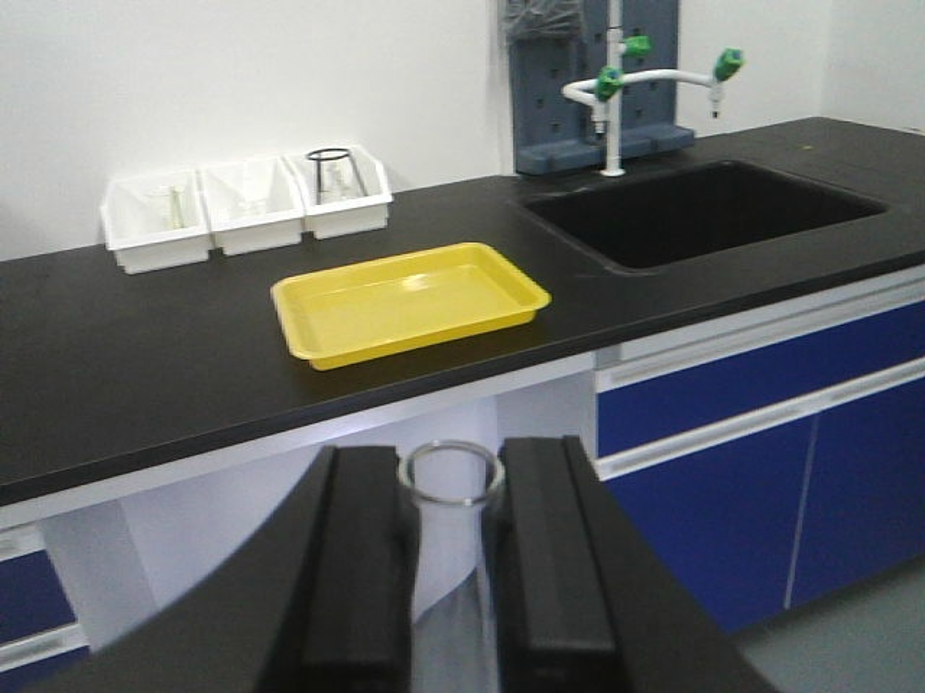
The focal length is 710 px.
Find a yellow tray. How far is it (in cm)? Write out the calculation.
Position in the image: (364, 311)
Edges: (282, 329), (522, 272)
Span in pixels = sqrt((522 - 282)^2 + (329 - 272)^2) = 247 px
Real span ≈ 33.6 cm
Depth = focal length * real span / span in pixels = 710 * 33.6 / 247 = 96.6 cm
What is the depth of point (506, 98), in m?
1.530
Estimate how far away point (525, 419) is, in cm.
100.4
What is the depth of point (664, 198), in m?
1.502
